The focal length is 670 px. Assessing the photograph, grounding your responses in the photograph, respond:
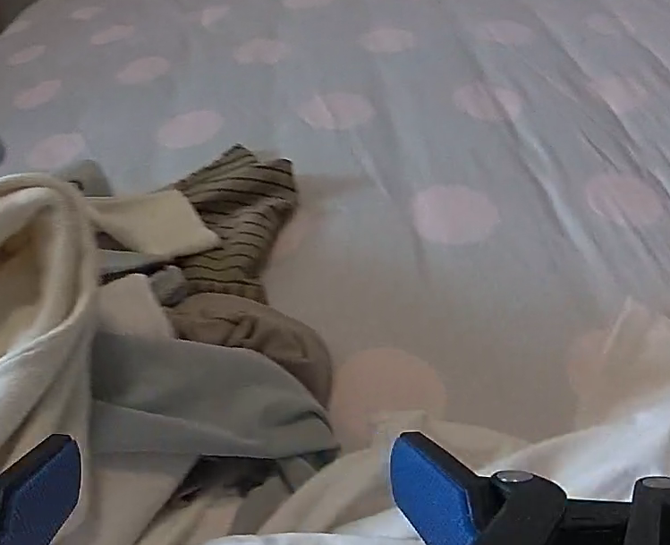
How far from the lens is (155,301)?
0.365 meters

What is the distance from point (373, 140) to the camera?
23.23 inches

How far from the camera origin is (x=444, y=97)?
0.639 m

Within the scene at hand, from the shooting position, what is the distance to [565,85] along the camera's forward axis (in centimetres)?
64.7

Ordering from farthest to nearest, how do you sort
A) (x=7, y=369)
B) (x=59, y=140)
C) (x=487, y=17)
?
(x=487, y=17) > (x=59, y=140) > (x=7, y=369)

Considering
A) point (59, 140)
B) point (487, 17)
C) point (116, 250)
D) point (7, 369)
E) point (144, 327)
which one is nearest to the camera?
point (7, 369)

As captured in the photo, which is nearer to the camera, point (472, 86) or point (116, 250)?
point (116, 250)

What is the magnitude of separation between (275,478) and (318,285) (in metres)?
0.162

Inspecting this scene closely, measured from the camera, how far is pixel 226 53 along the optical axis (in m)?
0.758

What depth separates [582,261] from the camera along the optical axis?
1.516 ft

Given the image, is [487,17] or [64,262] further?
[487,17]

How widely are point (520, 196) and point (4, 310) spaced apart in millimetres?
390

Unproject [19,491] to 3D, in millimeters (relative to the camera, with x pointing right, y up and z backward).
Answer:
(-52, -37, -100)

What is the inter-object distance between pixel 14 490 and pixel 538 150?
53.8 cm

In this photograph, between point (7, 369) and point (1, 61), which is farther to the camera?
point (1, 61)

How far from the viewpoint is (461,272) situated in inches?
18.25

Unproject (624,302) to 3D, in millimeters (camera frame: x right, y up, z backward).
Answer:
(198, -18, -431)

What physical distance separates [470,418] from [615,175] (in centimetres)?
27.7

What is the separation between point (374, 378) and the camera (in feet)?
1.327

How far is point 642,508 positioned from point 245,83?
0.666 meters

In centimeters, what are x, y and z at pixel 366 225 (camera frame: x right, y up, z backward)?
(2.4, 3.5, -50.6)

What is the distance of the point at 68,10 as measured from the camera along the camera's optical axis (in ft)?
3.221

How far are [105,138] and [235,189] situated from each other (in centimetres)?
21.4
